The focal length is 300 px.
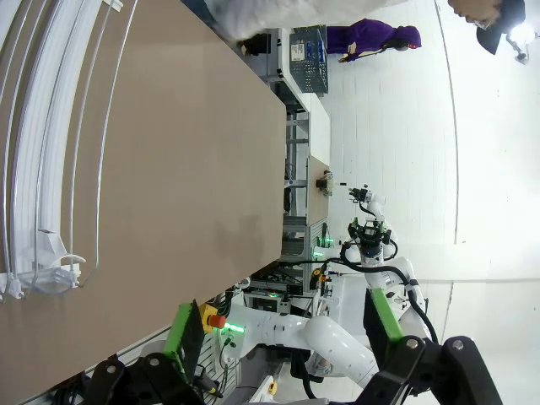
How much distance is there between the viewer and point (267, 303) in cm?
303.7

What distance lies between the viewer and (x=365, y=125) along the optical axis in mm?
4392

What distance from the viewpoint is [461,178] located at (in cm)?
388.7

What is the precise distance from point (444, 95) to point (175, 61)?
15.861 ft

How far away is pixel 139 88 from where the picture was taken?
0.399m

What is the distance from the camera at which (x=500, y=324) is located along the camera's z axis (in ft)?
11.355

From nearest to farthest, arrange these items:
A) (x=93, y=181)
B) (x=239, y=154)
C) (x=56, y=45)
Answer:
1. (x=56, y=45)
2. (x=93, y=181)
3. (x=239, y=154)

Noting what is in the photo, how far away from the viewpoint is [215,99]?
625 mm

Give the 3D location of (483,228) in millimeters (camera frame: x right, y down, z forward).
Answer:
(2988, 142, 3714)

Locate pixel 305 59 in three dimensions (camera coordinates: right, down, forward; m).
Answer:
(0.145, -0.800, 1.392)

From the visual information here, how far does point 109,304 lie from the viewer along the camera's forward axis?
36.8 centimetres

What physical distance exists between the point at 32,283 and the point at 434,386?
34.4 cm

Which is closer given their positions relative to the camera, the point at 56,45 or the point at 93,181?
the point at 56,45

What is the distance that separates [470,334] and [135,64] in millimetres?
4876

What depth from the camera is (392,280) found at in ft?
3.529

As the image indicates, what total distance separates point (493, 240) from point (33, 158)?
482.0 cm

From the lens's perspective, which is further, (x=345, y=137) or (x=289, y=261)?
(x=345, y=137)

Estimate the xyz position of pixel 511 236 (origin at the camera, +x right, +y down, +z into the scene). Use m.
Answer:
(3.446, 0.268, 3.532)

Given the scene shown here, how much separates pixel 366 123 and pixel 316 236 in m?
2.353

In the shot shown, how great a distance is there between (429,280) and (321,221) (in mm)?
2052

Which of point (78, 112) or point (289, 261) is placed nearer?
point (78, 112)

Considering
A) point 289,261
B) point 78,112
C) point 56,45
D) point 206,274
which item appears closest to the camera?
point 56,45

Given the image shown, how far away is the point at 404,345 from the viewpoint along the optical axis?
10.3 centimetres
